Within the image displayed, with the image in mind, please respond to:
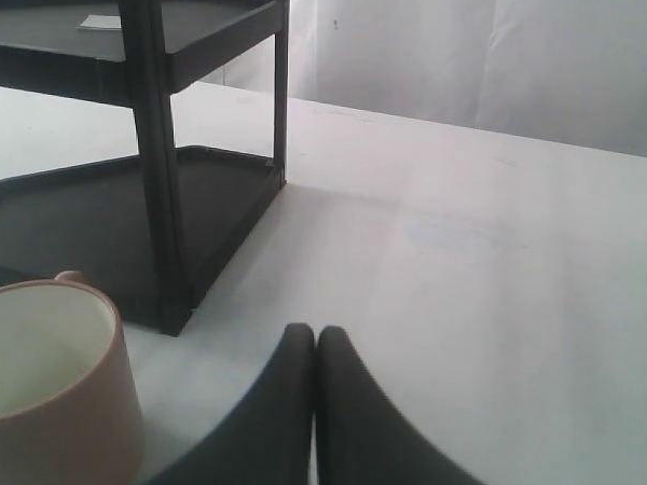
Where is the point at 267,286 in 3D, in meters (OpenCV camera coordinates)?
(-0.044, 0.035, 0.423)

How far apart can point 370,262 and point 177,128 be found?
0.358 m

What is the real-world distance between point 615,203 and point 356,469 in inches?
23.38

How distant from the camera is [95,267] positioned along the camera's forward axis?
42.7 centimetres

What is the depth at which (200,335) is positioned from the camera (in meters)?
0.374

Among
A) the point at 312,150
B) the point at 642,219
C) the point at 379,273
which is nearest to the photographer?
the point at 379,273

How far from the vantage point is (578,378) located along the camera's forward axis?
0.363m

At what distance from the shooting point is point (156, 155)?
0.971 ft

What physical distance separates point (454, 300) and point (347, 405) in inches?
13.91

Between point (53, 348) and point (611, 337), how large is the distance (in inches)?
14.61

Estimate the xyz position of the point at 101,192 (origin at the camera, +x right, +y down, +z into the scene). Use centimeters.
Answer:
(-22.1, -5.0, 52.8)

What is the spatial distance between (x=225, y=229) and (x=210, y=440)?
38.6 centimetres

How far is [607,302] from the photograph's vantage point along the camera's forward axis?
43.2cm

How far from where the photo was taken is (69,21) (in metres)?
0.359

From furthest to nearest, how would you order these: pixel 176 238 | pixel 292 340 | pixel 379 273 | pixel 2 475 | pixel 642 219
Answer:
pixel 642 219, pixel 379 273, pixel 176 238, pixel 2 475, pixel 292 340

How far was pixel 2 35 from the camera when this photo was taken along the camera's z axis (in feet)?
1.038

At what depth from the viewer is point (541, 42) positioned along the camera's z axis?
0.721m

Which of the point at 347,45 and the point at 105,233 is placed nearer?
the point at 105,233

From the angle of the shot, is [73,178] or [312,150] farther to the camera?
[312,150]

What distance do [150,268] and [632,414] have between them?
0.354 meters

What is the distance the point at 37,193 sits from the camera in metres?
0.520

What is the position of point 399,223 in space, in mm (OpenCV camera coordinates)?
(73, -18, 513)

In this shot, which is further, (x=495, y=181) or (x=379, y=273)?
(x=495, y=181)
